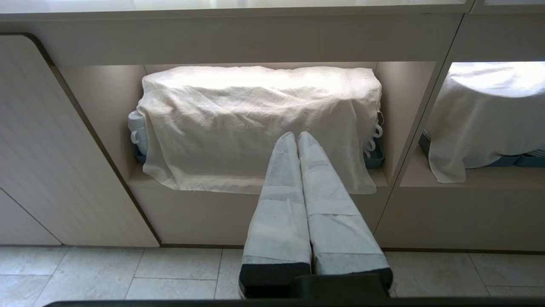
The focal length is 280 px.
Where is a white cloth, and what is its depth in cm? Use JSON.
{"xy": [218, 111], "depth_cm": 83.0}
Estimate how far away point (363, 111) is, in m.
0.79
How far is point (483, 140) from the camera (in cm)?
79.8
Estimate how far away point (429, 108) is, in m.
0.64
